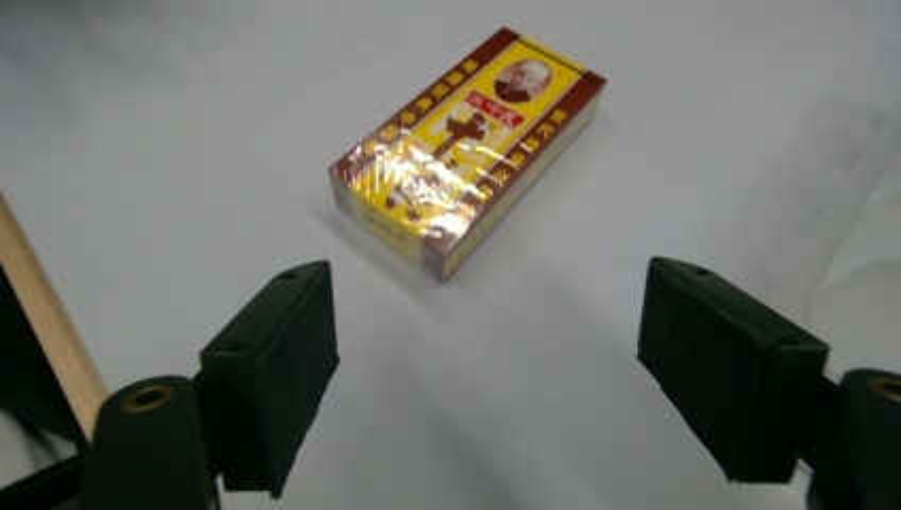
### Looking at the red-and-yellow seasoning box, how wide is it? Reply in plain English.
In reality, the red-and-yellow seasoning box is 6.0 cm wide.

